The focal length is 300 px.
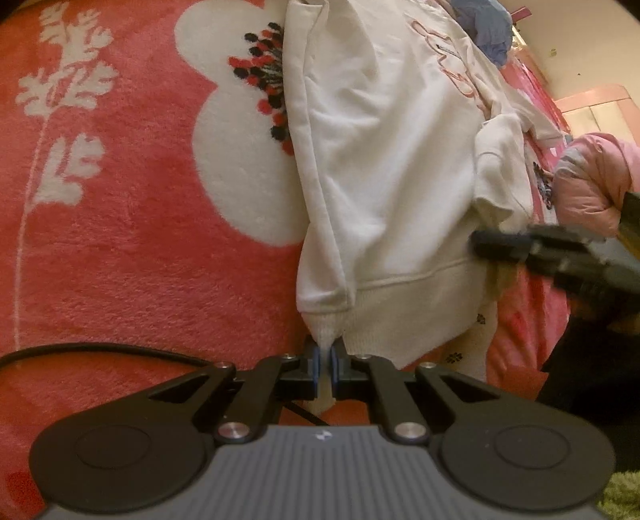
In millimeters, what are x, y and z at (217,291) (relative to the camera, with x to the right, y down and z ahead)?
(-52, 6, 146)

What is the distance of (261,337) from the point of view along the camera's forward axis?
155 mm

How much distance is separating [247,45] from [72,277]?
0.19 metres

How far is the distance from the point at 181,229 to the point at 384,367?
0.375 ft

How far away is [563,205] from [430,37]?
0.41m

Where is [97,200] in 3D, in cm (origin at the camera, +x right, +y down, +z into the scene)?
(-11.0, -3.9, 11.6)

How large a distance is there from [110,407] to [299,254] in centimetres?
12.9

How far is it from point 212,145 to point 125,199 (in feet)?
0.19

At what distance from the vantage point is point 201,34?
0.15 metres

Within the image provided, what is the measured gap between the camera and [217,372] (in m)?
0.09

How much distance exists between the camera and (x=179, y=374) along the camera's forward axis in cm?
13.0

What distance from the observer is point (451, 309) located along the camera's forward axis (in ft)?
0.71

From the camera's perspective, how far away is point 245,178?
160mm

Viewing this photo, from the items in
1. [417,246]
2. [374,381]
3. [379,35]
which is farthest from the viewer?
[379,35]

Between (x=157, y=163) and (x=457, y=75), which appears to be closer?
(x=157, y=163)

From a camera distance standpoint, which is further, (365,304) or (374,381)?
(365,304)

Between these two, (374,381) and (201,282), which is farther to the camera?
(201,282)

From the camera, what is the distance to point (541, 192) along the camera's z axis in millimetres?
443

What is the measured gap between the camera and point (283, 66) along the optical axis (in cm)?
17.8

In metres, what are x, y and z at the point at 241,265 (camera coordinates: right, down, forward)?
(-0.041, -0.007, 0.154)

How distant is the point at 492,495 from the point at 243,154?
0.18 meters

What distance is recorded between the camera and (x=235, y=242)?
154 millimetres

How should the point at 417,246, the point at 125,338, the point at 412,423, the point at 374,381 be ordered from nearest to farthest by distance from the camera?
1. the point at 412,423
2. the point at 374,381
3. the point at 125,338
4. the point at 417,246
